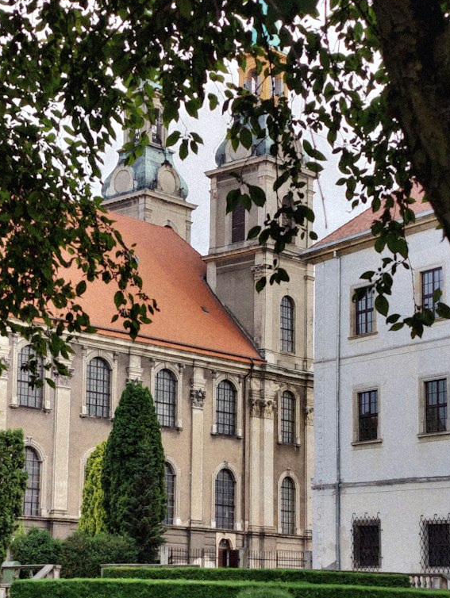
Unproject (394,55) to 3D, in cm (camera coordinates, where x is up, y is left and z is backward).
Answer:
(100, -69, -463)

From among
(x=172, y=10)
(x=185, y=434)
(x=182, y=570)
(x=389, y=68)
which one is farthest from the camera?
(x=185, y=434)

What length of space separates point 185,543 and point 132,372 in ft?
26.1

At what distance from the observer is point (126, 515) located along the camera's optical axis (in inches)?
1545

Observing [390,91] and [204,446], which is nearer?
[390,91]

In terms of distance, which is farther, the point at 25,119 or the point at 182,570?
the point at 182,570

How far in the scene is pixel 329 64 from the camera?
305 inches

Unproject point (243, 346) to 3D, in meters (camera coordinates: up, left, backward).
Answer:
(-2.39, -0.90, -54.52)

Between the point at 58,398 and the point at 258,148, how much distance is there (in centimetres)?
2456

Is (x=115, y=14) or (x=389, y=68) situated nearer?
(x=389, y=68)

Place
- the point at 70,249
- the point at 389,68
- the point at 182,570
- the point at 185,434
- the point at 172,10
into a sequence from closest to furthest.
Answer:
the point at 389,68 → the point at 172,10 → the point at 70,249 → the point at 182,570 → the point at 185,434

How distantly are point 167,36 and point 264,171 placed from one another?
52.6m

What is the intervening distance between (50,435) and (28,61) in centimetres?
3716

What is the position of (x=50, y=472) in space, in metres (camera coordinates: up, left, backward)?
(-6.98, 7.03, -43.63)

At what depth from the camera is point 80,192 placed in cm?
849

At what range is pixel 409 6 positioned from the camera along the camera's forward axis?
470 centimetres

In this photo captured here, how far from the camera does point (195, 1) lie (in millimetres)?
7001

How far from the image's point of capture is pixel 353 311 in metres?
36.8

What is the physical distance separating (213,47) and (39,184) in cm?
156

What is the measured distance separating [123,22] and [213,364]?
4453cm

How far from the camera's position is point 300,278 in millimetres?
58608

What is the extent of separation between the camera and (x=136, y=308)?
27.1ft

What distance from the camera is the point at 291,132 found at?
24.8 feet
